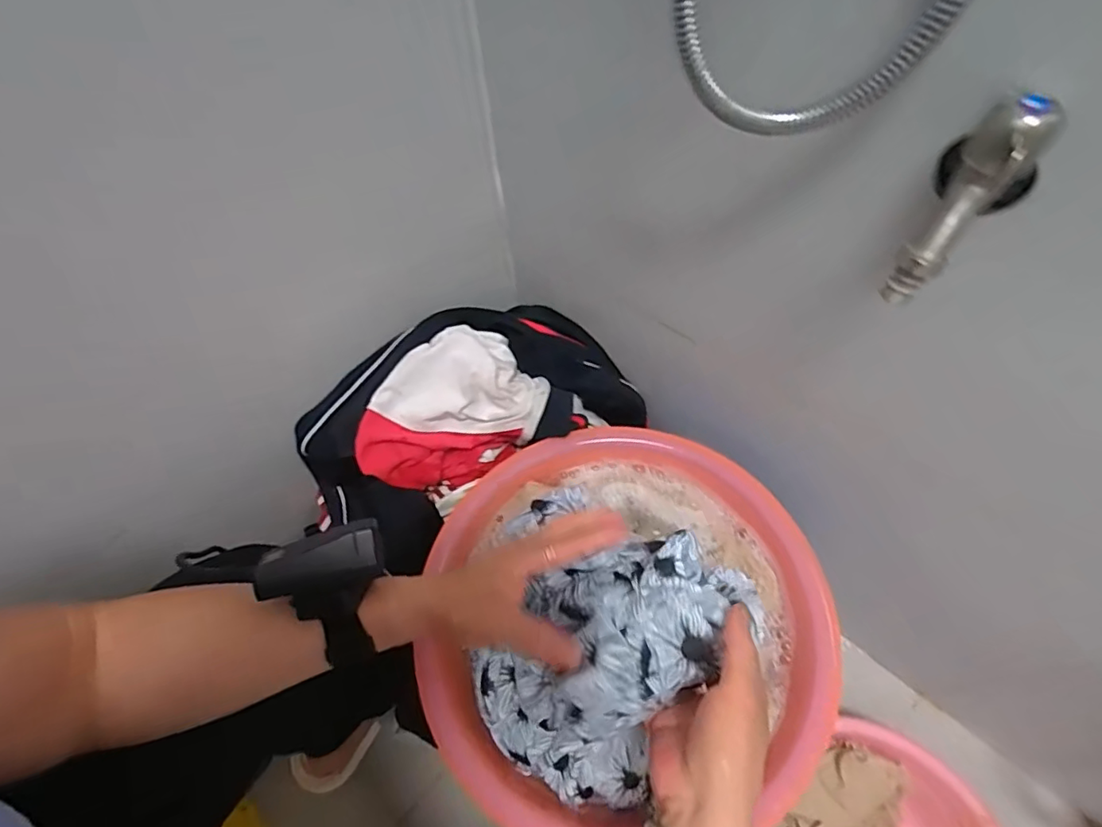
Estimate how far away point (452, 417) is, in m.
0.525
